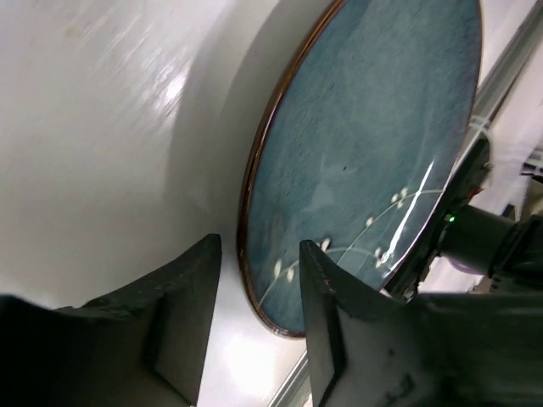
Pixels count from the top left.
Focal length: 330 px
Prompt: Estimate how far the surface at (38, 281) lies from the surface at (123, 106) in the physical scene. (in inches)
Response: roughly 2.5 inches

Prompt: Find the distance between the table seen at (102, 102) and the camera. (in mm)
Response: roughly 99 millimetres

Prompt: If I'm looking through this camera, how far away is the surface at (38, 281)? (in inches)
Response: roughly 4.2 inches

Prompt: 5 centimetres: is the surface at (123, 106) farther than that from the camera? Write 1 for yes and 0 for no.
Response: 1

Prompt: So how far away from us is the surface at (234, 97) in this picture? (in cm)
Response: roughly 13.0 centimetres

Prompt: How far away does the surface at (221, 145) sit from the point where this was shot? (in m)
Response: roughly 0.135 metres

